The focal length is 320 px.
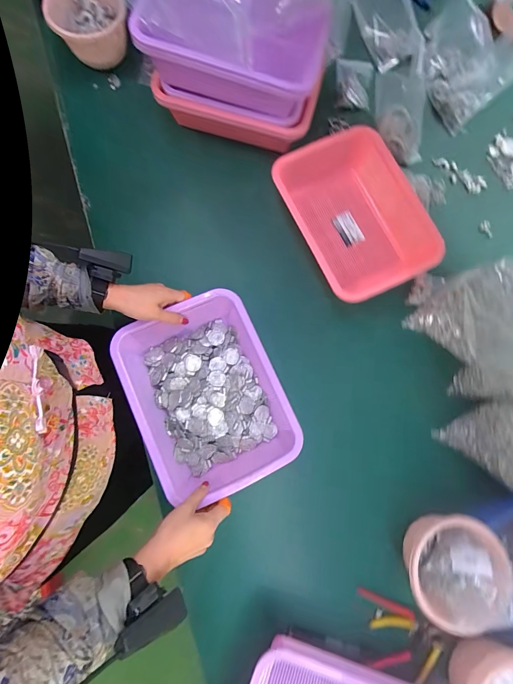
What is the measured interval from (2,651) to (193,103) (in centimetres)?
78.0

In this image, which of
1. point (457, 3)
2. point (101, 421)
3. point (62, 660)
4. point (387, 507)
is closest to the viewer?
point (62, 660)

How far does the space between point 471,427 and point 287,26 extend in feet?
2.569

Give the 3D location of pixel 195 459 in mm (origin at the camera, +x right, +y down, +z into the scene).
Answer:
(-105, 204, 555)

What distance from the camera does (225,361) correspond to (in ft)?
1.858

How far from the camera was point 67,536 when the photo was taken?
0.388m

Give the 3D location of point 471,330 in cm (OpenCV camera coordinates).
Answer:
(38.8, -2.2, 55.8)

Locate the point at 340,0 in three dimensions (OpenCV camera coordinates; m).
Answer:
(0.160, -0.654, 0.585)

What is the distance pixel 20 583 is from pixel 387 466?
55.4 cm

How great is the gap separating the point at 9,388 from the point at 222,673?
0.666 m

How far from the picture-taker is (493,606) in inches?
17.96

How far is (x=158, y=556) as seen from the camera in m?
0.403

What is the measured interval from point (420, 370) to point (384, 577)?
36.8 centimetres

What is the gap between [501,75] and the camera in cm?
66.9

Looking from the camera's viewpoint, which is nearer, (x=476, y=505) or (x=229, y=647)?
(x=476, y=505)

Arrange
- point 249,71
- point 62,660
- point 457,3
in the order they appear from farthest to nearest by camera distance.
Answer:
point 457,3 → point 249,71 → point 62,660

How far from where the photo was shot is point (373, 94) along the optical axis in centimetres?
68.3

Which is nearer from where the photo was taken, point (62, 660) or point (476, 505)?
point (62, 660)

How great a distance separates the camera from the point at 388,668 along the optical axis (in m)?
0.516

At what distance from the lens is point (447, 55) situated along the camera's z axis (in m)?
0.758

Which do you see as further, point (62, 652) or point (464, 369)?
point (464, 369)

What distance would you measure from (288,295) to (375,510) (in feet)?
1.523

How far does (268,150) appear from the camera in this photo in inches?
26.10
